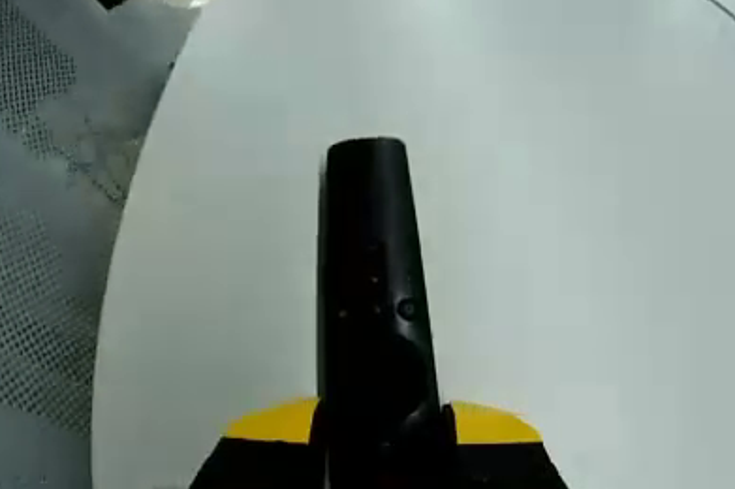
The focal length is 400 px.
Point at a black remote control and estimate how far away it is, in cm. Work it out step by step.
Pixel: (375, 330)
Endpoints: (319, 327), (428, 318)
Apparent size = sqrt((428 - 319)^2 + (327 - 318)^2) = 109 px
Actual size: about 3.7 cm
Distance = focal length * actual size / apparent size = 400 * 3.7 / 109 = 13.6 cm
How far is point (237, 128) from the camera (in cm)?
21.9
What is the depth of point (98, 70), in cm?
19.9
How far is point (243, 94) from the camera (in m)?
0.24
